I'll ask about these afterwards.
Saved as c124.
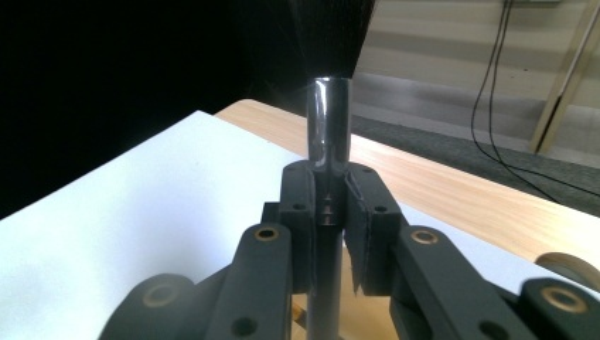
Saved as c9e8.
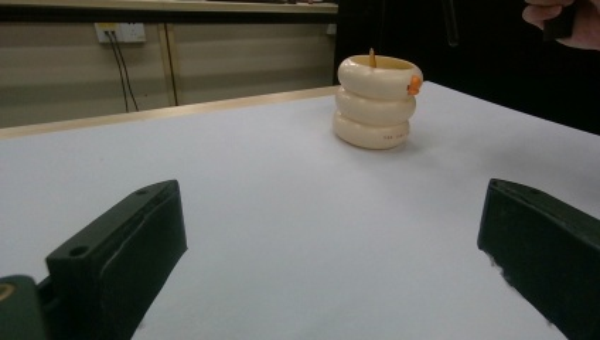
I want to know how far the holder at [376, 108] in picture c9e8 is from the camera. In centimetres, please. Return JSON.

{"estimate_cm": 35.6}

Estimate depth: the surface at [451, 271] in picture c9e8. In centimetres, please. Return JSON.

{"estimate_cm": 22.8}

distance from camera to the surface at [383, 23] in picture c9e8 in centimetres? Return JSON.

{"estimate_cm": 142.2}

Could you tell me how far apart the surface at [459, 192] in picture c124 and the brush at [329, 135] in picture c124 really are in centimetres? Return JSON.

{"estimate_cm": 31.9}

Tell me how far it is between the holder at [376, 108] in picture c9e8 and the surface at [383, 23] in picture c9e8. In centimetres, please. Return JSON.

{"estimate_cm": 126.4}

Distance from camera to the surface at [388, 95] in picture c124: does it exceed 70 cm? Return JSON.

{"estimate": true}

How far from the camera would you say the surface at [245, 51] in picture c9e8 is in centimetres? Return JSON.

{"estimate_cm": 162.3}

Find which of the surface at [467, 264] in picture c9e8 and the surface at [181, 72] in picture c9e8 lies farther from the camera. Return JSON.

{"estimate": "surface at [181, 72] in picture c9e8"}

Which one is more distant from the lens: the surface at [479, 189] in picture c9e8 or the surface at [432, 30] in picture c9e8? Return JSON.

{"estimate": "surface at [432, 30] in picture c9e8"}

